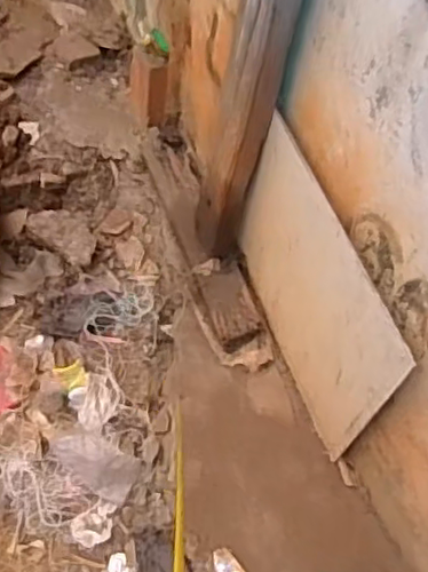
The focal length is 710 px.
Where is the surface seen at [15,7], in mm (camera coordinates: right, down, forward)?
(-687, -959, 2500)

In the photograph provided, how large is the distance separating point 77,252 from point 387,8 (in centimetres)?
106.3

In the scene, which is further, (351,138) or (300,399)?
(300,399)

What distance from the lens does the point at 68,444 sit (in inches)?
63.23

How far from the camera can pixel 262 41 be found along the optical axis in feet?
4.06

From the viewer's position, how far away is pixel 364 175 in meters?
1.21

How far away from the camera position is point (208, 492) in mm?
1494

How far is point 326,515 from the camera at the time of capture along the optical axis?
156.8 centimetres

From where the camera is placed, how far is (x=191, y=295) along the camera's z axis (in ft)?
5.75

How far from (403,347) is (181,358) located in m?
0.70

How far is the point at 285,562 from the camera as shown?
141.4cm

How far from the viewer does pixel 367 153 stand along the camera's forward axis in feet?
3.88

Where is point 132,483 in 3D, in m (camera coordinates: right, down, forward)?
(-0.183, 0.441, 1.572)

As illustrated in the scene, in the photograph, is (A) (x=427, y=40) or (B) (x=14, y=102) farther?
(B) (x=14, y=102)

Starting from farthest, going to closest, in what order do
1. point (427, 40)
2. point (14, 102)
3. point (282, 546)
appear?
1. point (14, 102)
2. point (282, 546)
3. point (427, 40)

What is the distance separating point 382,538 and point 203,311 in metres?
0.65

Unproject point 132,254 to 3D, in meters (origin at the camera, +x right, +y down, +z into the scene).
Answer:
(-0.219, -0.082, 1.905)

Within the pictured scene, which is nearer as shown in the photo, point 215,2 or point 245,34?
point 245,34

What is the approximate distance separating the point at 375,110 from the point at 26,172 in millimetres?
1171

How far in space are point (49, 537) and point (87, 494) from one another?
0.12m

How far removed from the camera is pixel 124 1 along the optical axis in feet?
7.43

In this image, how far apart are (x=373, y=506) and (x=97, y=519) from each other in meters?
0.59

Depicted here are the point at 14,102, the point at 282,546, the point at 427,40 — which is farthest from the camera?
the point at 14,102
